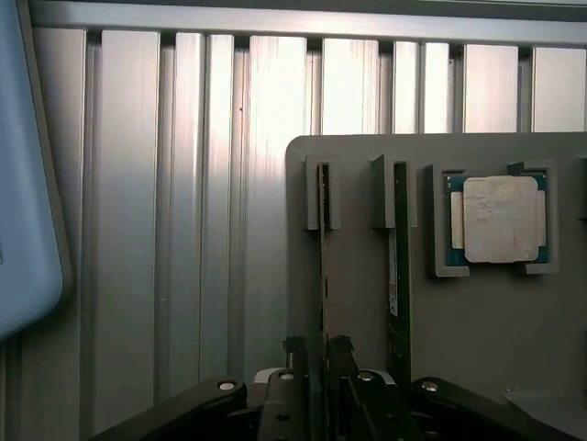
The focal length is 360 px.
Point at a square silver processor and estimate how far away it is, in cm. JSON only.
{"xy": [502, 220], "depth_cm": 17.9}
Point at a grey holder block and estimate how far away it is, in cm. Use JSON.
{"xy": [547, 167], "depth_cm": 18.2}
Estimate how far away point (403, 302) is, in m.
0.169
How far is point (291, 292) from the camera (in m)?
0.192
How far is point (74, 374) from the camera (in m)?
0.191
